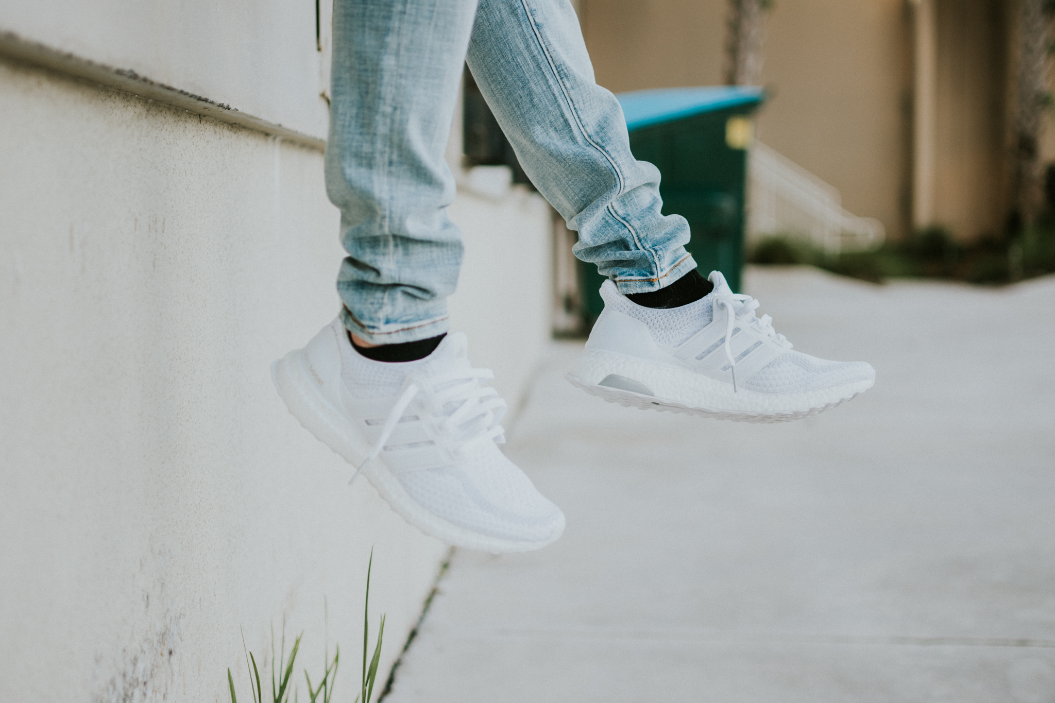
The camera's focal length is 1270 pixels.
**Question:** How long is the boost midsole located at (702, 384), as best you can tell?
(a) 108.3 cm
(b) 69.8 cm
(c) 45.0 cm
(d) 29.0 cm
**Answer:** (d)

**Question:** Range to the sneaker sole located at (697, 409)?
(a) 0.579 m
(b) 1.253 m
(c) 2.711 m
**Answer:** (b)

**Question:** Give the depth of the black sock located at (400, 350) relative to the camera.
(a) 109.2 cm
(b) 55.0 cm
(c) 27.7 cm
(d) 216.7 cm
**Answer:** (a)

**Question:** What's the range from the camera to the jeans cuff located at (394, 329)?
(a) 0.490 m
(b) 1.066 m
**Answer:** (b)

